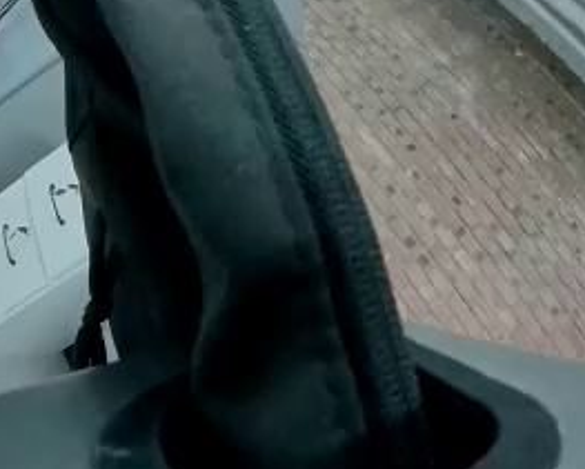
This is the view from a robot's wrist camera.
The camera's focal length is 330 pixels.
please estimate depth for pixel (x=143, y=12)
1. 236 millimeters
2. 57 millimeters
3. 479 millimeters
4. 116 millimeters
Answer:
2. 57 millimeters
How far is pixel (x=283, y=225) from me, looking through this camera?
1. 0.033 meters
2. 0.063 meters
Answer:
2. 0.063 meters
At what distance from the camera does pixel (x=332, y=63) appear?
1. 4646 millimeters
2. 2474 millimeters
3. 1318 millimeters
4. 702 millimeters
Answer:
3. 1318 millimeters
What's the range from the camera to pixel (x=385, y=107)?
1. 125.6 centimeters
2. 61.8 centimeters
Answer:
1. 125.6 centimeters
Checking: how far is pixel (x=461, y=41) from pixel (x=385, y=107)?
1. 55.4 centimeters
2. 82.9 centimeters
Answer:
1. 55.4 centimeters
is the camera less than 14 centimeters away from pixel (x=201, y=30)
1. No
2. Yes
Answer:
2. Yes
